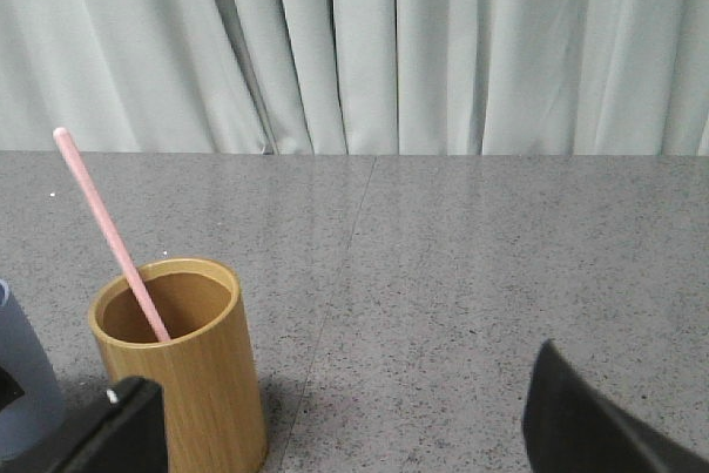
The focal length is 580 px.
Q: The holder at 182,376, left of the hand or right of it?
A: left
